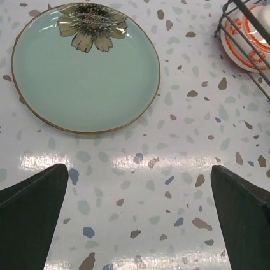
Query: Work out how far the red-patterned bowl located at (250, 37) is from the camera's viewpoint. Give it in cm.
Result: 36.2
Query: the pale teal plate located at (86, 67) how wide
Give it in cm.
Result: 19.8
Query: How much distance separates the camera from the pale teal plate located at (86, 67) (cm)?
Result: 36.0
